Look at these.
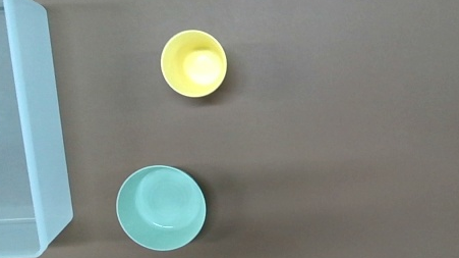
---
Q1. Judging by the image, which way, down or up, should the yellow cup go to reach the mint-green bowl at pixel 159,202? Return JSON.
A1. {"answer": "down"}

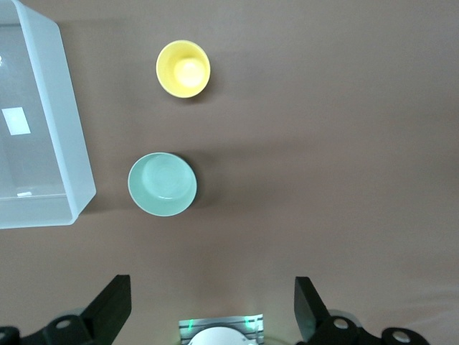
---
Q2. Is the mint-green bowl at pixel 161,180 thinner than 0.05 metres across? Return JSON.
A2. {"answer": false}

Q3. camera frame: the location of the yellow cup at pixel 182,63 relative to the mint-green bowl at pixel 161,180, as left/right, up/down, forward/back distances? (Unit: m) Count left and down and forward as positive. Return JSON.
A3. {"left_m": -0.053, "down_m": -0.194, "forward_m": -0.077}

